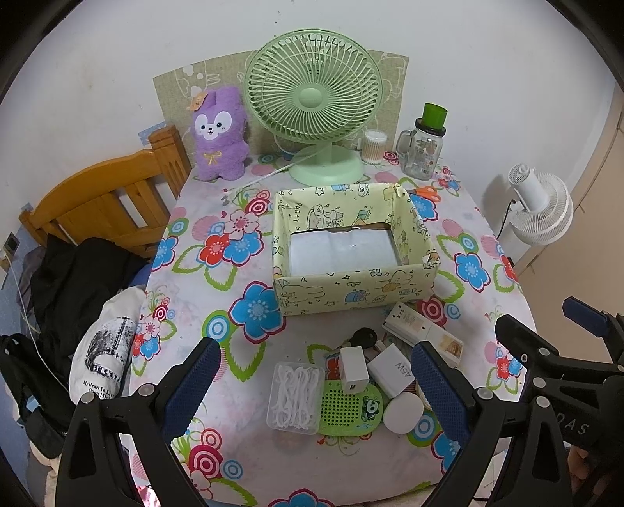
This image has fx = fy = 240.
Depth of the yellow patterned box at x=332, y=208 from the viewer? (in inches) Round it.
about 14 inches
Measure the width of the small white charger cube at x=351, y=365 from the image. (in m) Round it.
about 0.03 meters
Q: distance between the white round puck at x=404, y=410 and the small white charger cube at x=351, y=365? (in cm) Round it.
about 9 centimeters
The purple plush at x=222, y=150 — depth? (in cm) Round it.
about 44 centimeters
